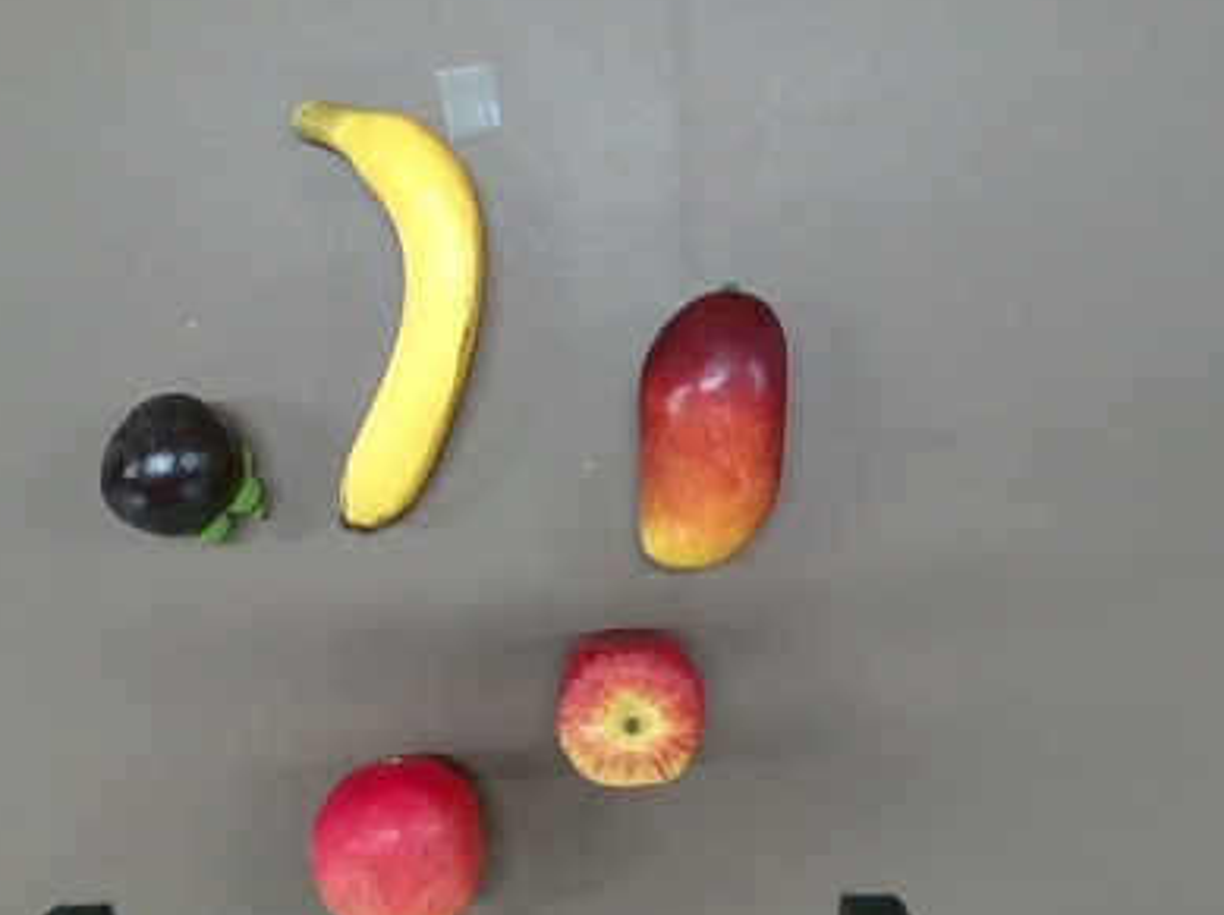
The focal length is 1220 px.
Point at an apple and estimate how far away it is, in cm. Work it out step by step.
Position in the image: (634, 702)
Opposite edges: (630, 630), (630, 784)
Apparent size = 784 - 630 = 154 px
Real size ≈ 6.5 cm
Distance from the camera = focal length * real size / apparent size = 1220 * 6.5 / 154 = 51.5 cm
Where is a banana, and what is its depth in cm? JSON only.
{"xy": [423, 187], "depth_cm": 51.6}
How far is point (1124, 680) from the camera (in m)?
0.56
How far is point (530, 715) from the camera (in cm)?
57.8
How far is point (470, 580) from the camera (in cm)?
57.1
